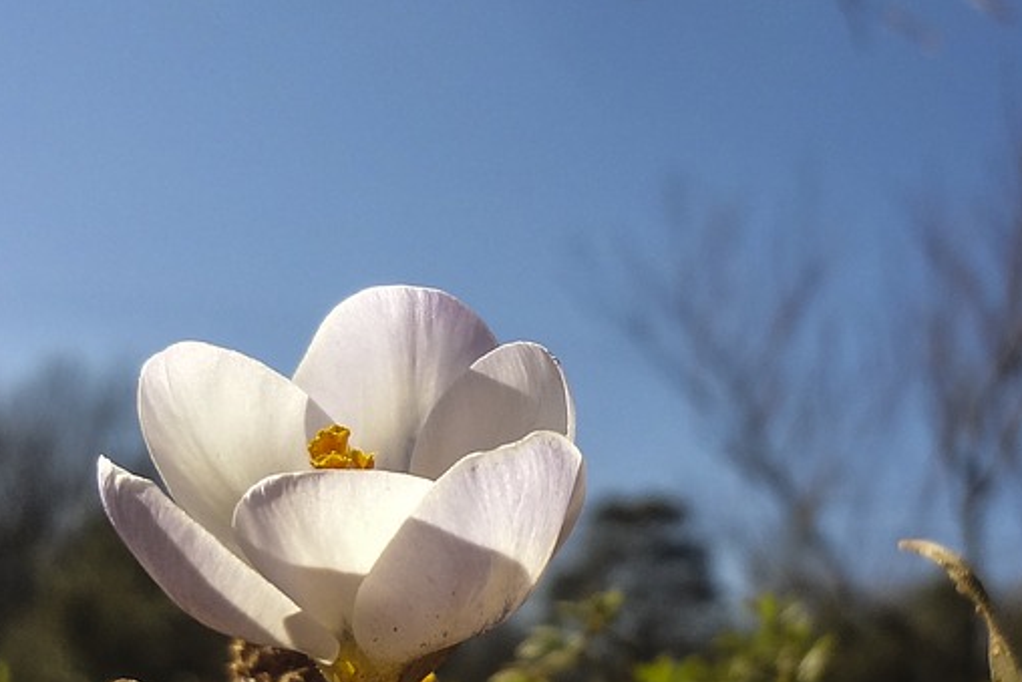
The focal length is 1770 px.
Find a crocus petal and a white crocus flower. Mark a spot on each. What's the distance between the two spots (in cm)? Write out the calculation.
Crocus petal: pixel (467, 552), depth ≈ 16.8 cm
White crocus flower: pixel (357, 516), depth ≈ 17.1 cm
Offset across the image ≈ 1.1 cm
Depth offset = 17.1 - 16.8 = 0.3 cm
Total distance = √(offset across the image² + depth offset²) = √(1.1² + 0.3²) = 1.1 cm
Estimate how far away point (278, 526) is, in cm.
17.0
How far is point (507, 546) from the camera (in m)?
0.17
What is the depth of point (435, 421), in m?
0.20
